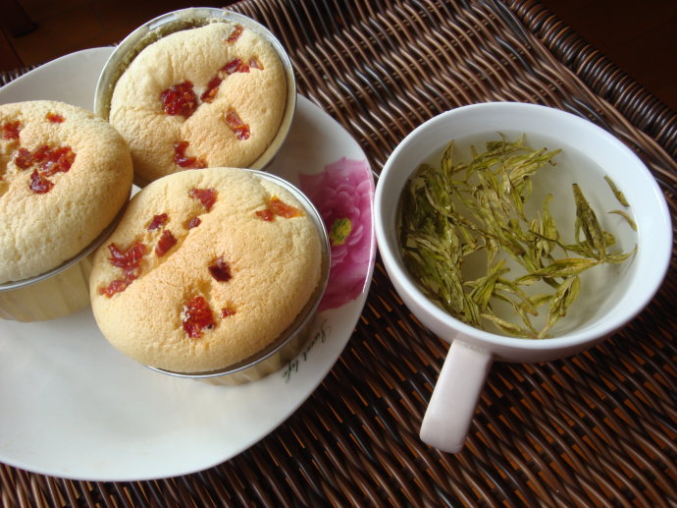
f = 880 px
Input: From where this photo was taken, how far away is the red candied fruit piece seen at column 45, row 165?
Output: 30.6 centimetres.
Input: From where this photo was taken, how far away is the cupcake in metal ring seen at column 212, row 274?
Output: 29.4 centimetres.
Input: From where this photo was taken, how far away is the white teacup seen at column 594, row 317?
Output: 27.9 centimetres.
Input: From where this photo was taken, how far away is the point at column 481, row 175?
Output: 30.7 centimetres.
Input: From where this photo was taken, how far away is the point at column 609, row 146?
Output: 28.9 centimetres.
